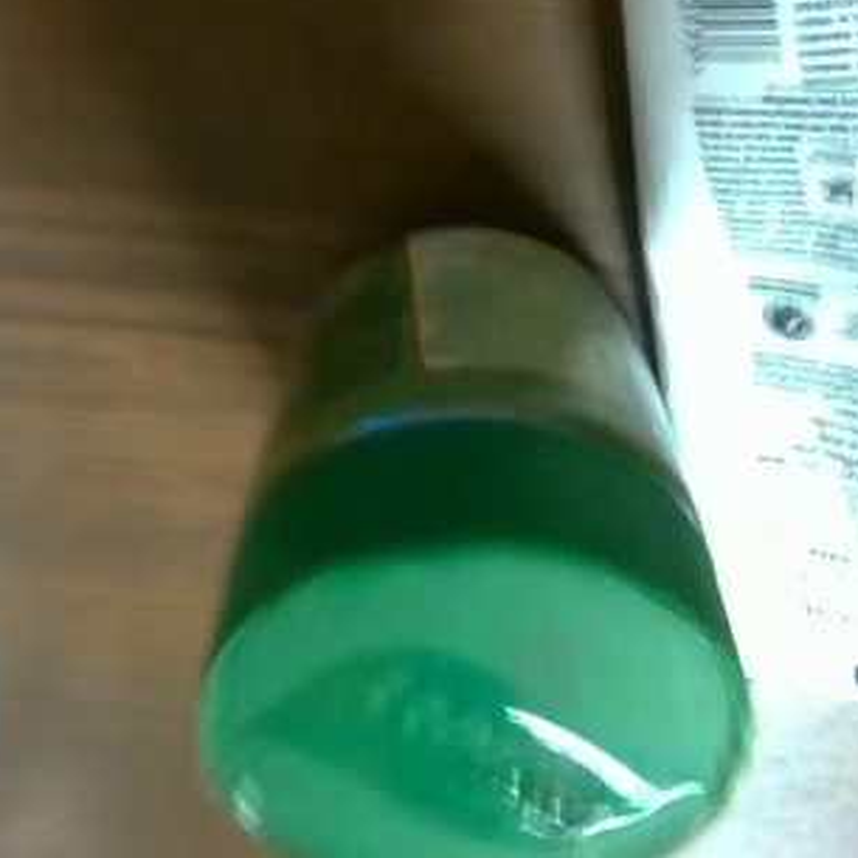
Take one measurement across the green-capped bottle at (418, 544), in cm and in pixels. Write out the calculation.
Real size ≈ 5.4 cm
Endpoints: (240, 544), (704, 544)
Size in pixels = 704 − 240 = 464 px
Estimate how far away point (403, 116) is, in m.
0.155
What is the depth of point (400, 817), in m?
0.102
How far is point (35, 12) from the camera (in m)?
0.149
